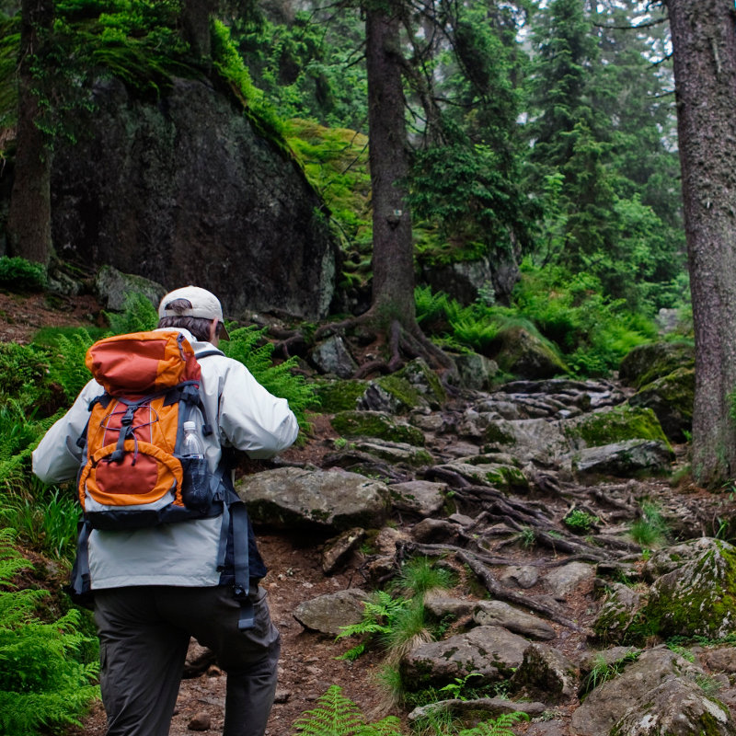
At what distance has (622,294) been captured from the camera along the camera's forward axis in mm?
20984

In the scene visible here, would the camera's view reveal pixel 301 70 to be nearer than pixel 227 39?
No

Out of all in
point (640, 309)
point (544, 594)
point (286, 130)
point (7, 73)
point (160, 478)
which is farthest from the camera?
point (640, 309)

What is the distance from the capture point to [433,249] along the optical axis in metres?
16.4

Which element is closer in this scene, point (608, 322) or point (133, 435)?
point (133, 435)

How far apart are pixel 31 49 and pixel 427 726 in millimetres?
9832

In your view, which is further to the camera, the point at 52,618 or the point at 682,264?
the point at 682,264

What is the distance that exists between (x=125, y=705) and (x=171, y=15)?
13.3 meters

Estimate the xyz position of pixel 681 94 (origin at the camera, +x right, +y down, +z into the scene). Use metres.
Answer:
(3.90, -3.41, 8.31)

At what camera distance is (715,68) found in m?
8.09

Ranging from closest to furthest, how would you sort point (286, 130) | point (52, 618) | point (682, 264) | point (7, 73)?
point (52, 618) < point (7, 73) < point (286, 130) < point (682, 264)

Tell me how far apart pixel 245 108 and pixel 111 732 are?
1221 cm

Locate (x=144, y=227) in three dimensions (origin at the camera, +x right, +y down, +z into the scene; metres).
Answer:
(-3.75, -2.36, 11.23)

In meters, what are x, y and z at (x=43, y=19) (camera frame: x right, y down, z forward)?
(-4.54, -4.87, 9.34)

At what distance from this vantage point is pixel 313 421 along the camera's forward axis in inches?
360

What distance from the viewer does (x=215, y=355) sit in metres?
2.75

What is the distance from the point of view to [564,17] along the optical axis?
23.3 meters

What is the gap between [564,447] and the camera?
30.3 feet

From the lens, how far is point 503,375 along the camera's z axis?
13922 mm

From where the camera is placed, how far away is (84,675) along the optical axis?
366cm

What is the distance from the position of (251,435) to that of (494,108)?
13695 millimetres

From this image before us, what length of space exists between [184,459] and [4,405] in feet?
13.8

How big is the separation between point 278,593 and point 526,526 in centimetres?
248
